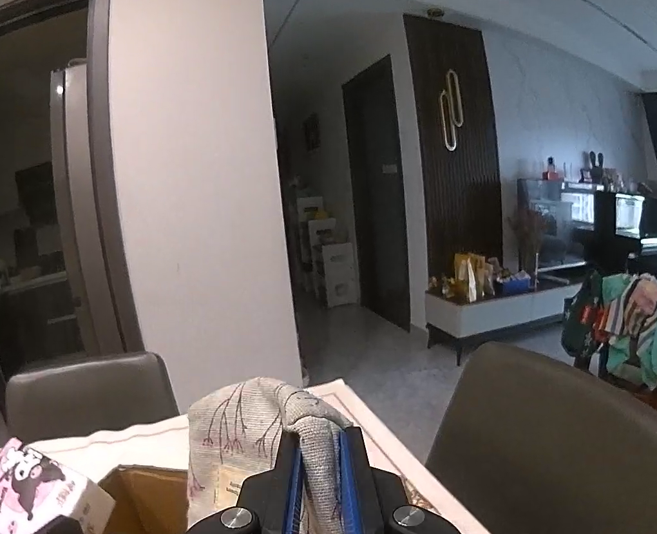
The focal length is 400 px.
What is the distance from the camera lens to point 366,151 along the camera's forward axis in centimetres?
318.2

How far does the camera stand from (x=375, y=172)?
3.077 metres

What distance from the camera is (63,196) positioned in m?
1.339

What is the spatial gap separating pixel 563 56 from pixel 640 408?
11.603 feet

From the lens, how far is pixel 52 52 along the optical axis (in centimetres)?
130.3

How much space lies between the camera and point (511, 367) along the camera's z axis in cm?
44.3

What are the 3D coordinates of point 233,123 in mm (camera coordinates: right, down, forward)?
(-323, -510, 1306)

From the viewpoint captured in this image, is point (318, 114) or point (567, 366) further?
point (318, 114)

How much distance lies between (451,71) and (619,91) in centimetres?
227.9

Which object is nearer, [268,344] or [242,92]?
[242,92]

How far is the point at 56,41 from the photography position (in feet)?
4.147

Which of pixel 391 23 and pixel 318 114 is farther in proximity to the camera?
pixel 318 114

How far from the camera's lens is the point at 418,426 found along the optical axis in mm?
1691

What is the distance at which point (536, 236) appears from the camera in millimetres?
2523

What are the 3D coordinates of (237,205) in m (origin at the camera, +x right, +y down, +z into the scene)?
(-0.313, -0.218, 1.351)

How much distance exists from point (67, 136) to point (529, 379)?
169.1 cm

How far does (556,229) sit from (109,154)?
294.3cm

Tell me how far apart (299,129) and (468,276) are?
2672 mm

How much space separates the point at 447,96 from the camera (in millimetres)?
2320

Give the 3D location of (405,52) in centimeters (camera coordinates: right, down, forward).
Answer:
(49.5, -141.8, 229.5)

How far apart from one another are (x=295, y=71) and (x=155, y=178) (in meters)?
2.715

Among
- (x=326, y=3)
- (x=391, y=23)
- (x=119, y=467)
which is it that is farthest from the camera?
(x=391, y=23)

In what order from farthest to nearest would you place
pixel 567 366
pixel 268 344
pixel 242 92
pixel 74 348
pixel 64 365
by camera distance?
pixel 74 348 → pixel 268 344 → pixel 242 92 → pixel 64 365 → pixel 567 366
